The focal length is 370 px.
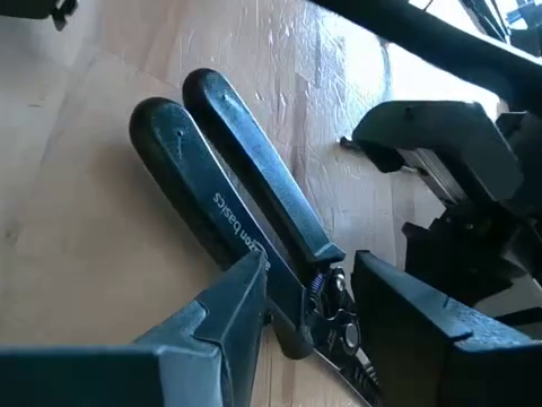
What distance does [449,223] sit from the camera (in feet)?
0.537

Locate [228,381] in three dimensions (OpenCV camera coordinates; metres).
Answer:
(-0.007, 0.030, 0.062)

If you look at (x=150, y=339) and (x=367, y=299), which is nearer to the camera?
(x=150, y=339)

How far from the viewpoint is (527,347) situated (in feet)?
0.136

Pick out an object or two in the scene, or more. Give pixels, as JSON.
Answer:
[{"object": "pliers", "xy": [246, 215]}]

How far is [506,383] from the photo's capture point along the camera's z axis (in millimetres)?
45

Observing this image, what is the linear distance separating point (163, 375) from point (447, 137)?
0.424ft

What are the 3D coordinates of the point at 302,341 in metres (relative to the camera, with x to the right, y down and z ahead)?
(0.012, 0.052, 0.137)

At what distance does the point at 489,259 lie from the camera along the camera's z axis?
148mm

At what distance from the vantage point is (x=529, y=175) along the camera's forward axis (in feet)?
0.469

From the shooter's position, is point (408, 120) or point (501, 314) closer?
point (408, 120)

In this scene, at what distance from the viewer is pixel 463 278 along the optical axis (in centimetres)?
15.6

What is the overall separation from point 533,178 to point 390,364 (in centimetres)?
11.0

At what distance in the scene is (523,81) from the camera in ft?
0.411

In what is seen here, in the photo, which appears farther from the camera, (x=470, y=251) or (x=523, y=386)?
(x=470, y=251)

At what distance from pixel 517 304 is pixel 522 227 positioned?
0.129 ft

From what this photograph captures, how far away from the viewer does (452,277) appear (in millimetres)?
158
